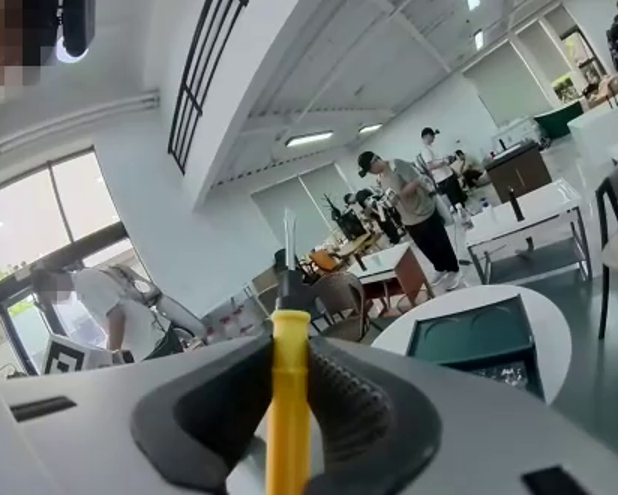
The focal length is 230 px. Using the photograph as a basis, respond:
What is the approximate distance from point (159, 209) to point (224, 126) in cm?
236.1

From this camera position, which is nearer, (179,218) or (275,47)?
(275,47)

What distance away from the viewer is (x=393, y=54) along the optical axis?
8.831 feet

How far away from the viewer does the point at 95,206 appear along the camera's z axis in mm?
3111

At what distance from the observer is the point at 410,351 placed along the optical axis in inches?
17.70

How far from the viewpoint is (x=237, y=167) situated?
3.98m

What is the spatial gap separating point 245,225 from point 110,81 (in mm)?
3755

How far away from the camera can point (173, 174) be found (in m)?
3.79

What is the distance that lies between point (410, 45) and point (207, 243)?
4.82 meters

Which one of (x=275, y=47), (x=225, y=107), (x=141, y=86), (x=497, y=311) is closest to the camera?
(x=497, y=311)

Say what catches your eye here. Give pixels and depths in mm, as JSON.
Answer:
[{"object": "handle", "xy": [288, 375], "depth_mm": 110}, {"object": "box", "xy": [479, 338], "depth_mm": 371}]

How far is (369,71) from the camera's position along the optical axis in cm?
294.0

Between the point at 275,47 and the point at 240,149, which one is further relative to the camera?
the point at 240,149

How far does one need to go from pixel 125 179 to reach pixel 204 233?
72.06 inches

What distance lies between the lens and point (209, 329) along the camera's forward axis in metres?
3.06

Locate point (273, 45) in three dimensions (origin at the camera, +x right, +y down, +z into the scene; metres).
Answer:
(-0.251, -1.537, 1.333)

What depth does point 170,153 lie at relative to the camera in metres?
3.80

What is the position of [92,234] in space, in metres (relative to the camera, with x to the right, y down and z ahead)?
(-3.869, -0.156, 3.051)
